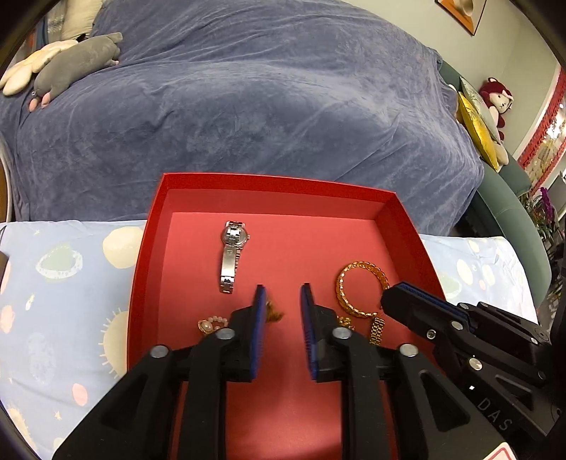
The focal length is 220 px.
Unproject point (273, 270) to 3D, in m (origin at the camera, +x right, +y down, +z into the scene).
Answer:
(-0.009, 0.028, 0.189)

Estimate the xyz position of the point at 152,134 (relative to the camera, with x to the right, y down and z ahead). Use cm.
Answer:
(-34.8, -27.5, 45.9)

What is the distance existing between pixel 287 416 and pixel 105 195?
759 millimetres

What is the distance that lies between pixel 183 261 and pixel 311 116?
1.677 feet

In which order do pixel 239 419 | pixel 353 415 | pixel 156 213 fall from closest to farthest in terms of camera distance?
pixel 353 415 → pixel 239 419 → pixel 156 213

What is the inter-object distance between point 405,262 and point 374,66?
3.380 feet

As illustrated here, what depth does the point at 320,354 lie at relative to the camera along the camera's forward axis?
0.070 m

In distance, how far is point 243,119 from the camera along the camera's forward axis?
492 millimetres

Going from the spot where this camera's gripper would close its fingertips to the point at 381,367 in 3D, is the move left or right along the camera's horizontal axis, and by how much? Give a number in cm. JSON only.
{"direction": "right", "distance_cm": 3.5}

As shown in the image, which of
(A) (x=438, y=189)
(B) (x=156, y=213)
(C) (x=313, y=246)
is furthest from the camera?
(A) (x=438, y=189)

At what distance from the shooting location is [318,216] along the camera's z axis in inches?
9.32

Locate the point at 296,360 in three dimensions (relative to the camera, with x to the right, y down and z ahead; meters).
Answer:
(0.009, 0.093, 0.148)

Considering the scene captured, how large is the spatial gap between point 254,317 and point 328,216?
16.9 cm

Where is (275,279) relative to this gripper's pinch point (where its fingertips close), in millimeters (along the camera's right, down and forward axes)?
(-7, 0, 54)

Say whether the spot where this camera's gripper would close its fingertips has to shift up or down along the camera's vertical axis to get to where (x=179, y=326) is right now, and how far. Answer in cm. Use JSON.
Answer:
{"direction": "down", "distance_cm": 3.2}

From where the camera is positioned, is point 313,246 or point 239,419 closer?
point 239,419

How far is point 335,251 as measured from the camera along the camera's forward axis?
21.6 cm

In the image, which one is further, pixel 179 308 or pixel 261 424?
pixel 179 308

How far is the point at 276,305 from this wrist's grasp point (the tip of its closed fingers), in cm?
4.6

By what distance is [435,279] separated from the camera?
0.165 m

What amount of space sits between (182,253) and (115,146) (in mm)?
541

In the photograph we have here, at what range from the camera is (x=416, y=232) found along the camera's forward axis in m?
0.192

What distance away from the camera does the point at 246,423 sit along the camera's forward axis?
4.36 inches

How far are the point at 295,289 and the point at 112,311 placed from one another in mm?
158

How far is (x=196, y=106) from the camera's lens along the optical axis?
0.443 m

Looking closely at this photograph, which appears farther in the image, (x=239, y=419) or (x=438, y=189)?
(x=438, y=189)

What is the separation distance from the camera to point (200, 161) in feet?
1.776
